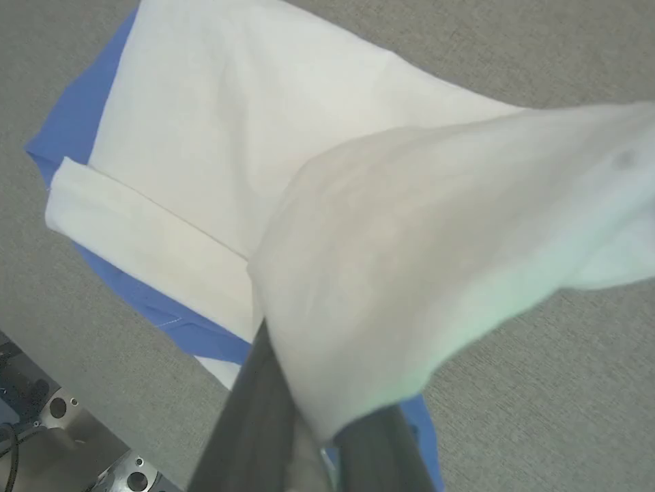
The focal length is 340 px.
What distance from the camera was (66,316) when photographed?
0.656ft

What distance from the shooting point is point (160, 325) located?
0.175 metres

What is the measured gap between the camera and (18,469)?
12.01 inches

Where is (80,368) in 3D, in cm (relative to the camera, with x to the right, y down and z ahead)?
(-16.1, 8.0, 20.4)

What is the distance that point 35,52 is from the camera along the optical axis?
0.633 ft

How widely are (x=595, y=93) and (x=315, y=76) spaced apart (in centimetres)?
15.2

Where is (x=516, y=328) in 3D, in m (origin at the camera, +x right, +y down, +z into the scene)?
(0.097, 0.042, 0.180)

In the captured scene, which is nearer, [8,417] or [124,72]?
[124,72]

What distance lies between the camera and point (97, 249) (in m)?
0.181

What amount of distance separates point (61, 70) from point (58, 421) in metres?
0.467

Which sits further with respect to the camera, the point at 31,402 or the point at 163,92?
the point at 31,402

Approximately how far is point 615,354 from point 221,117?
0.800 ft

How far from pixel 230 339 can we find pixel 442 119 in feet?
0.530

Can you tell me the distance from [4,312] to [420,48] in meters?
0.316

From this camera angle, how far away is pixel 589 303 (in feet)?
0.596

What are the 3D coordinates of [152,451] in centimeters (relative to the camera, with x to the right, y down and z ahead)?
(-10.9, 12.9, 20.0)

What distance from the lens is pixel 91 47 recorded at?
0.627 feet

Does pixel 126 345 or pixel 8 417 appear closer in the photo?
pixel 126 345

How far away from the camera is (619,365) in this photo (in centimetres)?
18.1

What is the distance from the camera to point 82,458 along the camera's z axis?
362mm

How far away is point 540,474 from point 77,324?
27.8 cm
